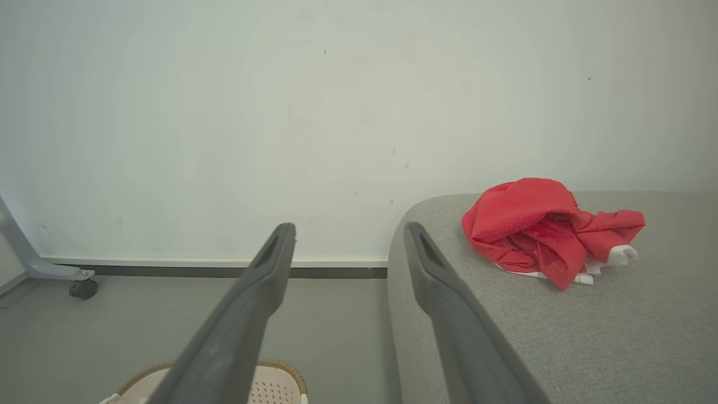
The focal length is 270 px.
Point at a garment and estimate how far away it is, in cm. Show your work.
Pixel: (538, 226)
Edge pixels: (537, 277), (565, 188)
Size in the image = sqrt((565 - 537)**2 + (277 - 188)**2) = 93 px
Physical size ~ 10.9 cm
Distance = focal length * physical size / size in the image = 270 * 10.9 / 93 = 31.6 cm
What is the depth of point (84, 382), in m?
0.547
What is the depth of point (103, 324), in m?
0.677
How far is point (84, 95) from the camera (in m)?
0.587
